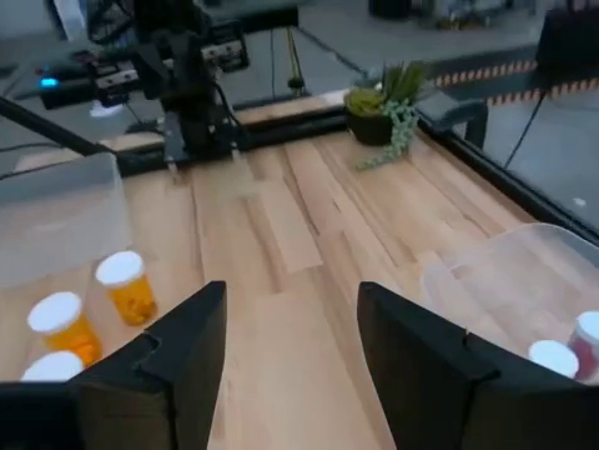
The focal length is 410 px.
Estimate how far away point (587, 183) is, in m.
1.831
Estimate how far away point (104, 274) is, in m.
0.387
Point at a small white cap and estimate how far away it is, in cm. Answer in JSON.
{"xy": [121, 268], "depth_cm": 39.1}
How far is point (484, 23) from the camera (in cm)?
374.3
